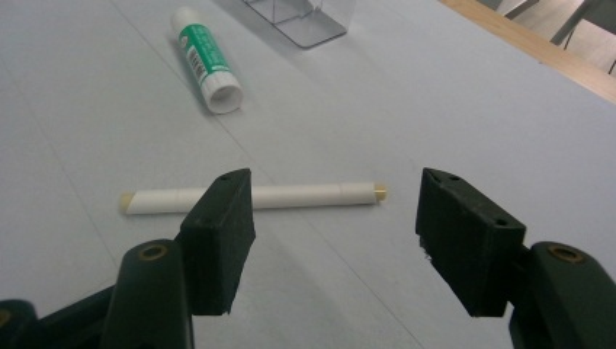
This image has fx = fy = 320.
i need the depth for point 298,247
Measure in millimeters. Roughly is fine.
173 millimetres
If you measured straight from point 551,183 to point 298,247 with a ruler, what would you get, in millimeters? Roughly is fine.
189 millimetres
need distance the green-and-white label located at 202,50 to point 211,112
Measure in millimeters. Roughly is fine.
43 millimetres
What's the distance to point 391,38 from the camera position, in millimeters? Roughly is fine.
300 millimetres
